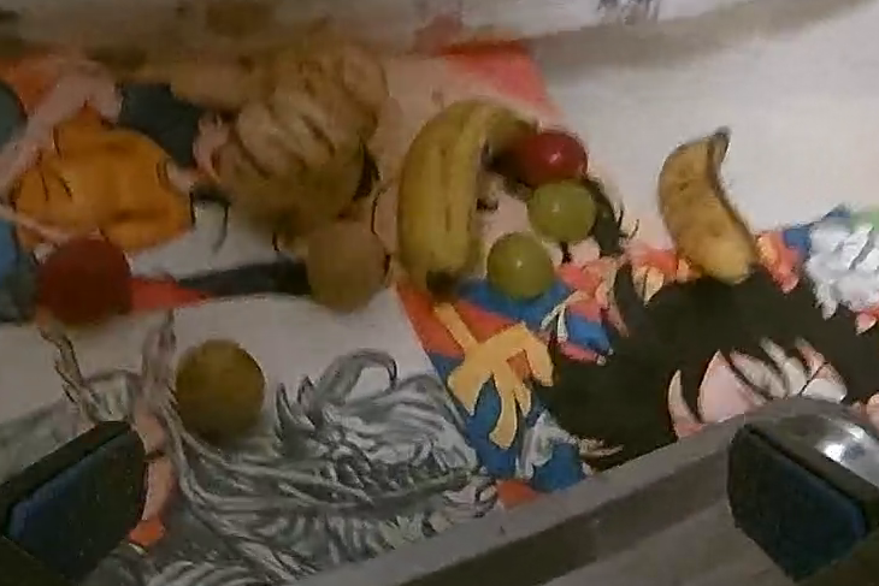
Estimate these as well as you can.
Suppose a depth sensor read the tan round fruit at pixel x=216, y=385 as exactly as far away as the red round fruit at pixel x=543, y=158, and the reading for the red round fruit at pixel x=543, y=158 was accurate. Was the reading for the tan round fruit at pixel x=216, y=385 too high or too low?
Too high.
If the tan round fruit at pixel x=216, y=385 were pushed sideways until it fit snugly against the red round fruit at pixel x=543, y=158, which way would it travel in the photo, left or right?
Right.
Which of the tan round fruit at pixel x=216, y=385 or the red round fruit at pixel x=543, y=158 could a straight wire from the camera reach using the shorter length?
The tan round fruit.
